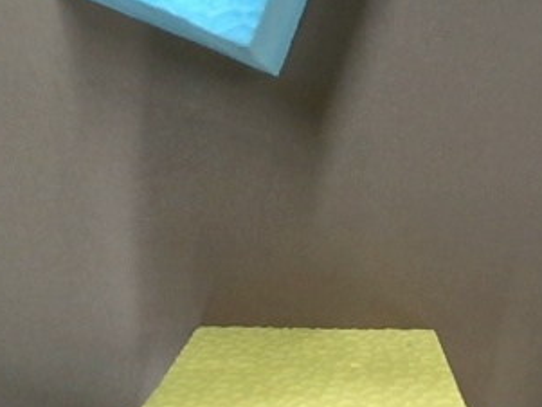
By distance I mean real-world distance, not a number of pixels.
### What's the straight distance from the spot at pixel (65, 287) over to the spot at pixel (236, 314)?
0.044 m.

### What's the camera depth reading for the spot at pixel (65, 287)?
0.183 m.

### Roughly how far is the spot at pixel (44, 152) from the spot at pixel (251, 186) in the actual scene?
0.052 m.

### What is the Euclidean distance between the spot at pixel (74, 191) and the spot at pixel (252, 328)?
0.056 m.

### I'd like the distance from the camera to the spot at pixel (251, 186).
0.175 m.

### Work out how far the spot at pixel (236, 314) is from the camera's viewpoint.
0.179 m.

